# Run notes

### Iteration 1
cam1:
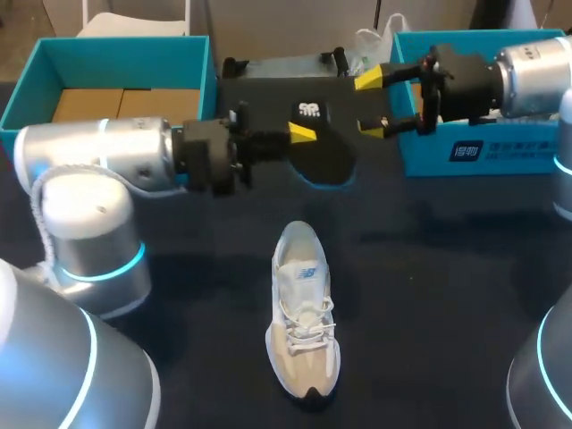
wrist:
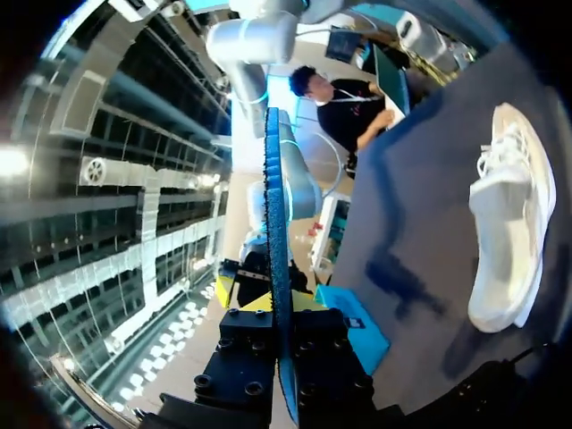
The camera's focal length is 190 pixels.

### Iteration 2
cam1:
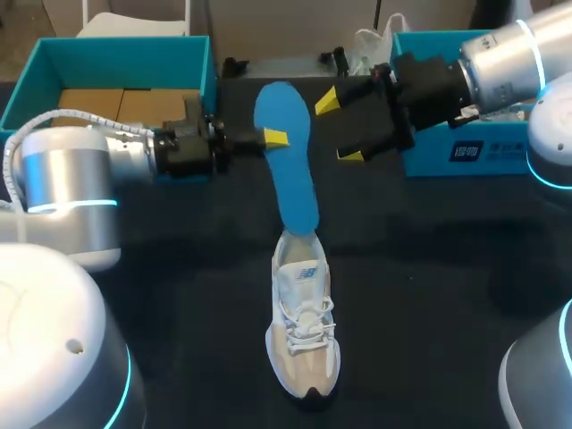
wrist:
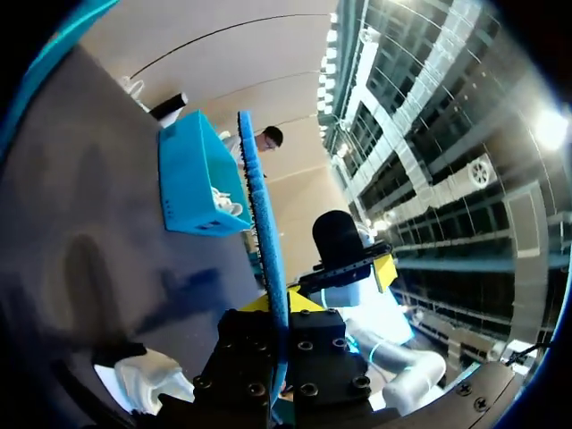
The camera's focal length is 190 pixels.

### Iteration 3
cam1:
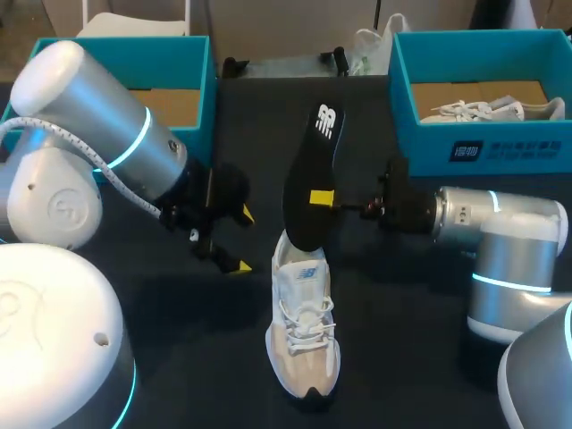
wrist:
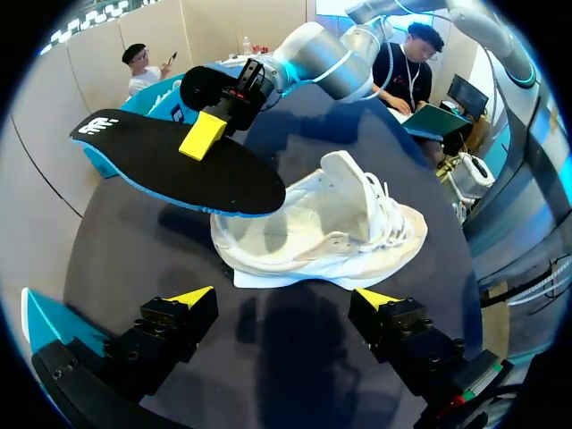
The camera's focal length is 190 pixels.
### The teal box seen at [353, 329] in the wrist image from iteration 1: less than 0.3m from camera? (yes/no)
No.

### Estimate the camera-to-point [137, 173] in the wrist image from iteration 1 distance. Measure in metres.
It's 3.5m away.

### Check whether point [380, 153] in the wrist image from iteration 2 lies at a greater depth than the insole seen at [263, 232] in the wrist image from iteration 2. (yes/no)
Yes.

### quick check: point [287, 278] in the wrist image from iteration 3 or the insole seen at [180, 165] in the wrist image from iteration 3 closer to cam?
The insole seen at [180, 165] in the wrist image from iteration 3.

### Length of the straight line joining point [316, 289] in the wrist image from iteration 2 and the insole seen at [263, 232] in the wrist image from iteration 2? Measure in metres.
Close to 0.2m.

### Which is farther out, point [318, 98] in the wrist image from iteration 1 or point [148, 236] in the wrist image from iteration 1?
Point [148, 236] in the wrist image from iteration 1 is further.

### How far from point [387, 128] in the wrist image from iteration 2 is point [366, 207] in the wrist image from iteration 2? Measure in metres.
Estimated: 3.6m.

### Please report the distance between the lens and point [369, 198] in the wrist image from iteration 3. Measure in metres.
Maybe 0.1m.

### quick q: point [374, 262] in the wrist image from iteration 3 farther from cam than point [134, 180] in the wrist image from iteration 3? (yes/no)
Yes.

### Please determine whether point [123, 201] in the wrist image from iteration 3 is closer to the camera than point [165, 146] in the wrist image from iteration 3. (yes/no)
No.

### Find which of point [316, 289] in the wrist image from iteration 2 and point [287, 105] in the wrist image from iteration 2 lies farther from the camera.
Point [287, 105] in the wrist image from iteration 2 sits farther back.

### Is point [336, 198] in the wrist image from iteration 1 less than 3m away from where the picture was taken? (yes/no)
Yes.

